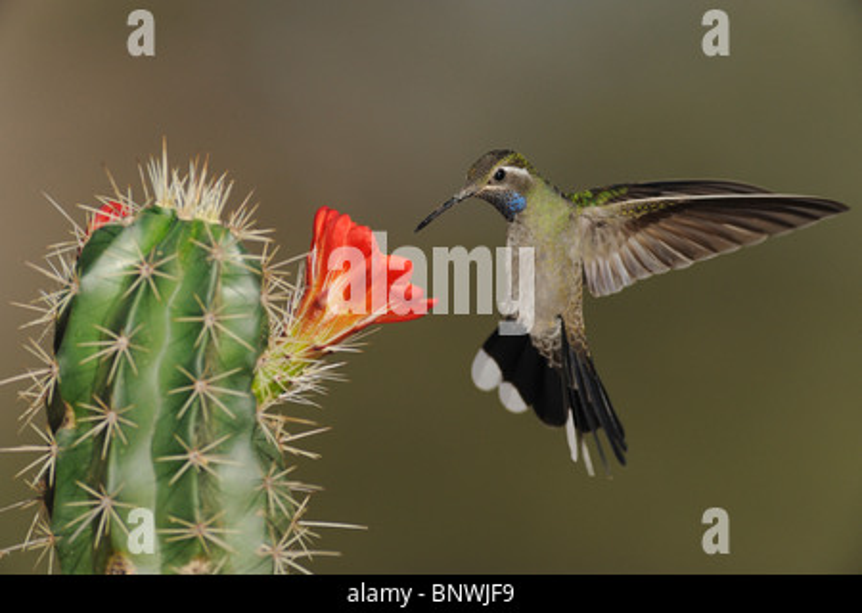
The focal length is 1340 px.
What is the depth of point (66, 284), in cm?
33.0
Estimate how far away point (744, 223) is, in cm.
39.3
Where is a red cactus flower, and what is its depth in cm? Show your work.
Position in the image: (351, 284)
Edges: (313, 238), (389, 322)
Size in the image = √((389 - 313)² + (322 - 238)²) = 113 px
True size ≈ 3.0 cm
Depth = focal length · true size / size in the image = 1340 · 3.0 / 113 = 35.6 cm
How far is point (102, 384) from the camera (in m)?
0.326
